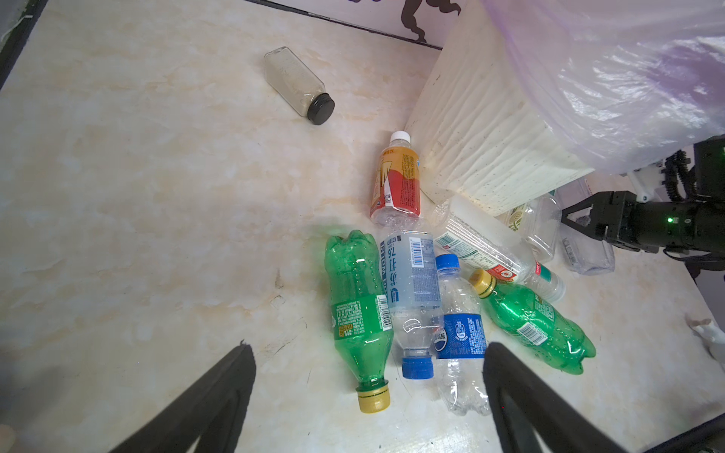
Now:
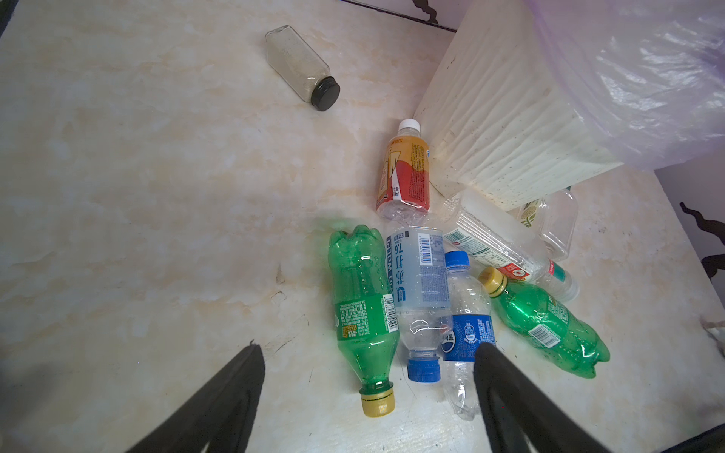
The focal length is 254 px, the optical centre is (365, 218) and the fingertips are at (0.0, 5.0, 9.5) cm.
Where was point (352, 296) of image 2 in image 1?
[347, 297]
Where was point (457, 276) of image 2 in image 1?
[448, 278]
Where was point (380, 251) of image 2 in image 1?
[374, 255]
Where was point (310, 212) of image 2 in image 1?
[307, 220]
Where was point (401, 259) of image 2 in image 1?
[394, 262]
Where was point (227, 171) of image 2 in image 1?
[228, 182]
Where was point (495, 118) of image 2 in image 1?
[477, 129]
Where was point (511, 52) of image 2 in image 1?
[488, 70]
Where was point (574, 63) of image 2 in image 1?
[541, 80]
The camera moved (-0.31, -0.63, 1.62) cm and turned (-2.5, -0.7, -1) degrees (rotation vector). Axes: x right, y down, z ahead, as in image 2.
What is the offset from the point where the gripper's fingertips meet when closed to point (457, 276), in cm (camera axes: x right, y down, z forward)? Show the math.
In image 1: (448, 278)
Lens distortion: small
With the camera's turn undone = (448, 278) rotated by (2.5, 0.7, 1) degrees = (450, 268)
Shift in y = 268 − 276 = -8 px, too small to triangulate
Depth ≈ 28.5 cm
Right of the camera ≈ 10.3 cm
Down from the camera ≈ 6.1 cm
From the fingertips = (right, down, depth) − fingertips = (10.3, 6.1, 28.5) − (0.0, 5.0, 9.5) = (10.3, 1.1, 19.0) cm
Between the fingers? no
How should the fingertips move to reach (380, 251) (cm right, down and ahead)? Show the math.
In image 1: (374, 255)
Lens distortion: small
With the camera's turn undone = (374, 255) rotated by (2.5, 0.7, 1) degrees = (377, 244)
Shift in y = 244 − 251 = -7 px, too small to triangulate
Depth ≈ 25.6 cm
Right of the camera ≈ 1.6 cm
Down from the camera ≈ 3.1 cm
From the fingertips = (right, down, depth) − fingertips = (1.6, 3.1, 25.6) − (0.0, 5.0, 9.5) = (1.6, -1.9, 16.1) cm
Between the fingers? no
